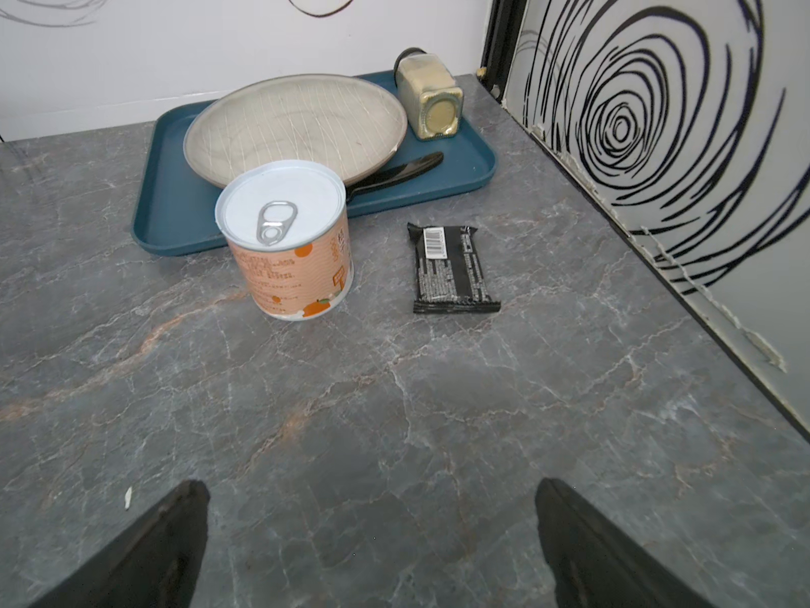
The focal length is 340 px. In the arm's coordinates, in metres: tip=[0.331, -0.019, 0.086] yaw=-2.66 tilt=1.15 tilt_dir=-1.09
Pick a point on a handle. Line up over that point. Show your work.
Handle: pixel (391, 176)
Spot straight below the gripper: (377, 539)
Offset right in the image ≈ 0.014 m
Offset up in the image ≈ 0.247 m
Image right, in the arm's axes = (cos(yaw), sin(yaw)) = (cos(-2.66), sin(-2.66)) = (-0.886, -0.463)
Image up, in the arm's axes = (-sin(yaw), cos(yaw)) = (0.463, -0.886)
Move = offset right * image right + offset up * image up = 0.014 * (-0.886, -0.463) + 0.247 * (0.463, -0.886) = (0.102, -0.225) m
Goal = tip + move = (0.331, -0.019) + (0.102, -0.225) = (0.433, -0.244) m
Distance to move = sqrt(0.102^2 + (-0.225)^2) = 0.247 m
Lined up before the move (within 0.02 m)? 0.247 >= 0.02, so no
